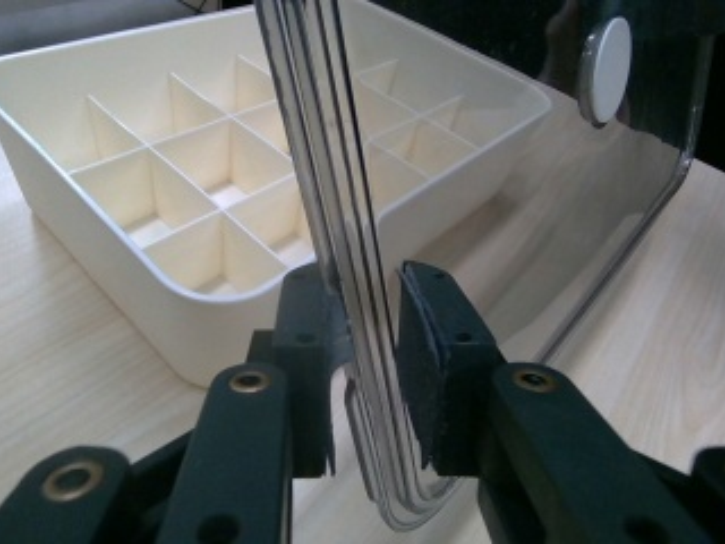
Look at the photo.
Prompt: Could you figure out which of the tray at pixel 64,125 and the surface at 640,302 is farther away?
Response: The surface at 640,302.

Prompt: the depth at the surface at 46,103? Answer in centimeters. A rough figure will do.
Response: 26 centimetres.

